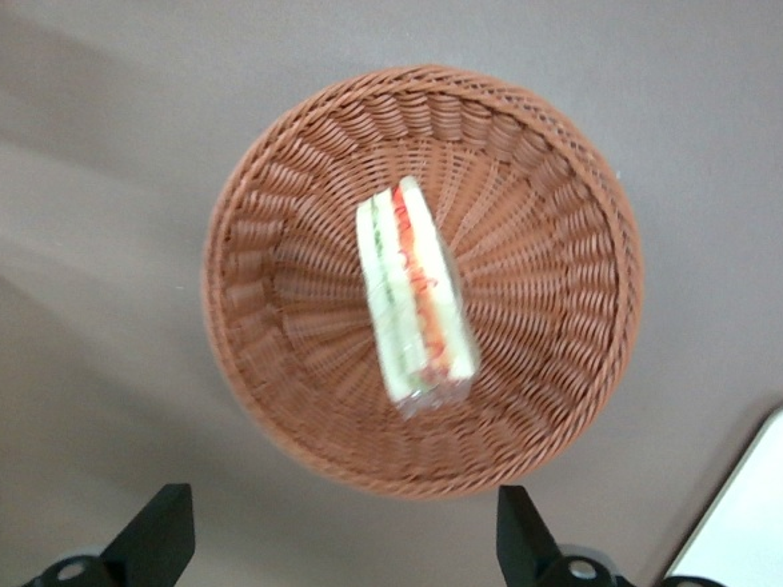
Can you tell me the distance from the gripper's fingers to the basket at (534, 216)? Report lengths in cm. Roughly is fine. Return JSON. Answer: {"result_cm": 27}
